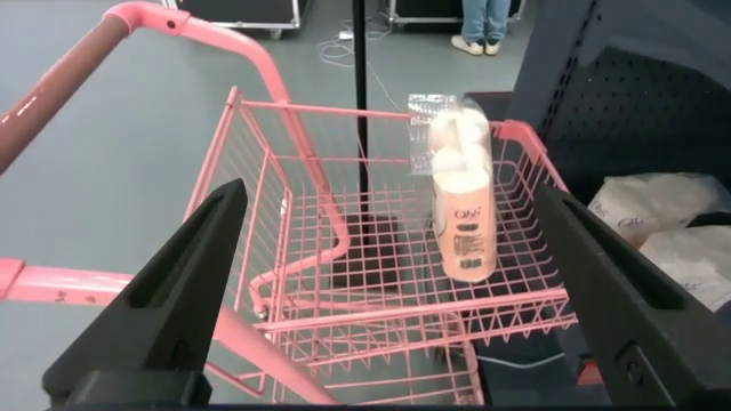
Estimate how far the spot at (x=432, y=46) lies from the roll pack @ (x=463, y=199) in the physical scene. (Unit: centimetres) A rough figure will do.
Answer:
roughly 220 cm
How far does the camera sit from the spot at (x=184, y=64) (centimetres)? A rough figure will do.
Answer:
Maybe 216 cm.
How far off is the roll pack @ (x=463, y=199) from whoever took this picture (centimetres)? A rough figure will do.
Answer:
The depth is 41 cm.
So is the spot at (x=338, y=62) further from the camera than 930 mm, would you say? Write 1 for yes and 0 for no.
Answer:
1
